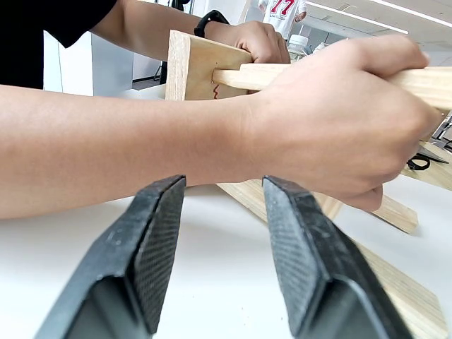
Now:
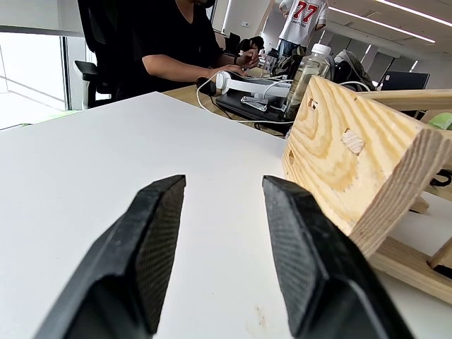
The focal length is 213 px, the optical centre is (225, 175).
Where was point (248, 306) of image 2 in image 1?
[237, 309]
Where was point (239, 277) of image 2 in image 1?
[227, 277]
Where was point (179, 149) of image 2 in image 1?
hidden
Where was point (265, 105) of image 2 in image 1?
hidden
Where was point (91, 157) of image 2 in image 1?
hidden
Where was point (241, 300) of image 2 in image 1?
[230, 302]
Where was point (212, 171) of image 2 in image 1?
hidden
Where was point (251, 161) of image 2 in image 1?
hidden
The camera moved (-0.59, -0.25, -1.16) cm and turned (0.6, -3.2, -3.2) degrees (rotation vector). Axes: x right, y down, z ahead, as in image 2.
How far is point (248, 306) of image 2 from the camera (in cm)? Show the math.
Same point in image 1: (237, 309)
Lens distortion: small
Without the rotation = (237, 309) rotated by (-0.6, 3.2, 3.2) degrees = (241, 313)
Disparity in x = 241 - 248 = -7 px, too small to triangulate
Depth ≈ 15.9 cm
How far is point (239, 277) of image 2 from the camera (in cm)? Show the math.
Same point in image 1: (227, 277)
Lens distortion: small
Without the rotation = (227, 277) rotated by (-0.6, 3.2, 3.2) degrees = (233, 280)
Disparity in x = 233 - 239 = -6 px, too small to triangulate
Depth ≈ 17.7 cm
